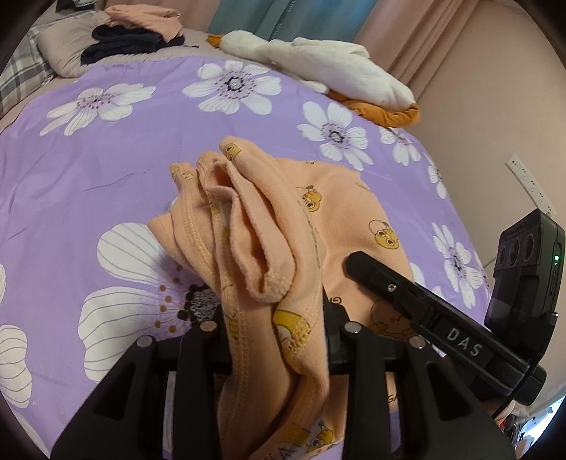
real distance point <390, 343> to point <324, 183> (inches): 5
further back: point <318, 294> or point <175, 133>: point <175, 133>
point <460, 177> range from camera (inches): 37
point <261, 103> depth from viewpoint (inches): 17
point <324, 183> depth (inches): 7
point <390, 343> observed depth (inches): 3
